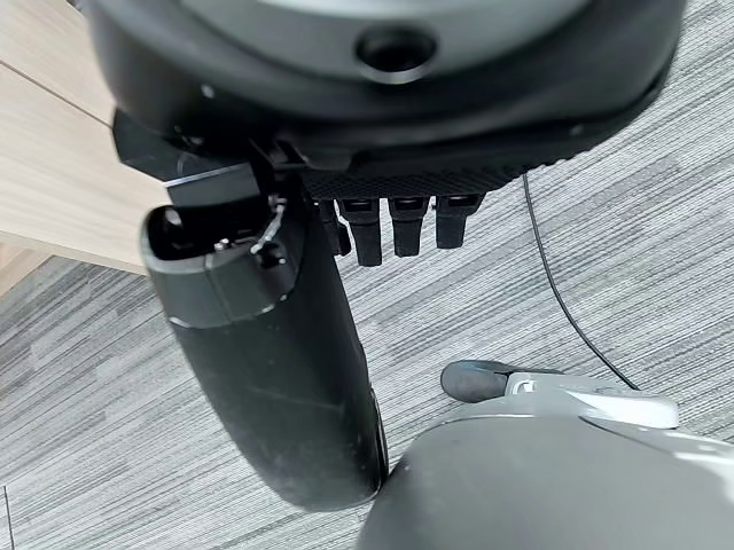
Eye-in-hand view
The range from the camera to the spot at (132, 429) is 0.783 meters.
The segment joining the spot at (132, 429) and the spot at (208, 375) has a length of 0.912 meters.
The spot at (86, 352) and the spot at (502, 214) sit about 1.012 meters from each other.
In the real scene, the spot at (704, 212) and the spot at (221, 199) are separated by 0.702 meters, point to point.
